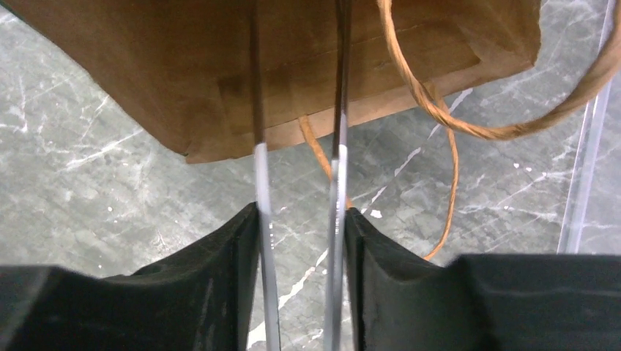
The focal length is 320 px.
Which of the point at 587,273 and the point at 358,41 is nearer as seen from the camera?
the point at 587,273

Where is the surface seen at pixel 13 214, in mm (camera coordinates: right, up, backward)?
(-235, -32, -244)

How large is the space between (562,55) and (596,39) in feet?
0.11

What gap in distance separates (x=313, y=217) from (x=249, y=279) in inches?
4.98

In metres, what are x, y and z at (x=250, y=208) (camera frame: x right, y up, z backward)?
(-0.029, -0.015, -0.140)

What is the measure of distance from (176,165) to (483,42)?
0.757ft

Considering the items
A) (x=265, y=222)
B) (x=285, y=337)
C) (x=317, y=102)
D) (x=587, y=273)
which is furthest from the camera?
(x=285, y=337)

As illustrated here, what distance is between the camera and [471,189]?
25.4 centimetres

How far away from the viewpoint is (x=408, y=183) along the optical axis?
0.25m

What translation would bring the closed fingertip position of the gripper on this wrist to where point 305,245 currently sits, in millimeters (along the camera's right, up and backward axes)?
(-3, -37, -98)

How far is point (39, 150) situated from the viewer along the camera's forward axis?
24.8 cm

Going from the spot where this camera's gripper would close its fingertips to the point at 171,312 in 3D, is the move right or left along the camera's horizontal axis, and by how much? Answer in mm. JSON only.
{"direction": "left", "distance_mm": 21}

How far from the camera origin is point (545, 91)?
261mm

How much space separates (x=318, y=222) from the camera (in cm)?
24.9

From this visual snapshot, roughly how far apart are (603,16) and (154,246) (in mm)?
415

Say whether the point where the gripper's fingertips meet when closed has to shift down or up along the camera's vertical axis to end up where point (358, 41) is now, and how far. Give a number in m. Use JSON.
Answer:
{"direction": "up", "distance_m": 0.097}

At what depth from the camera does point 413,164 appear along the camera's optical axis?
254 millimetres

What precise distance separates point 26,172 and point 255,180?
0.18m

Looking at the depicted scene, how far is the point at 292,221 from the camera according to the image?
24.9cm

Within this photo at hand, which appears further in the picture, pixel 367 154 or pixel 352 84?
pixel 367 154

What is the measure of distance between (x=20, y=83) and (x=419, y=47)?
306 millimetres

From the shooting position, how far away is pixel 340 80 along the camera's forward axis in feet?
0.59

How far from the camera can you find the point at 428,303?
0.156ft

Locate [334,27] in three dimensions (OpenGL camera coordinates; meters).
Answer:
(0.011, 0.087, -0.187)

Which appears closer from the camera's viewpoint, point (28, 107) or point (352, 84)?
point (352, 84)

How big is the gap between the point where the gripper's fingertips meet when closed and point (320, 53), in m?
0.10

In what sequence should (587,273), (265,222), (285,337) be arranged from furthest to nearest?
(285,337) > (265,222) > (587,273)
